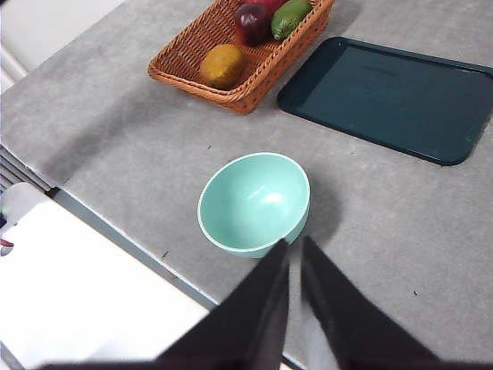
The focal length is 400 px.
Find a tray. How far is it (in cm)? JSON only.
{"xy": [394, 97], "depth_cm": 52.7}
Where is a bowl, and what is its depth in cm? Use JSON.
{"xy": [254, 202], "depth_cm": 45.4}
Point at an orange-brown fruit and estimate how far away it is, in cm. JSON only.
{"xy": [222, 65], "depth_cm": 56.7}
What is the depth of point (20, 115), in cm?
70.1
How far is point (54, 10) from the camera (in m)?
1.384
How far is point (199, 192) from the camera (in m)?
0.507
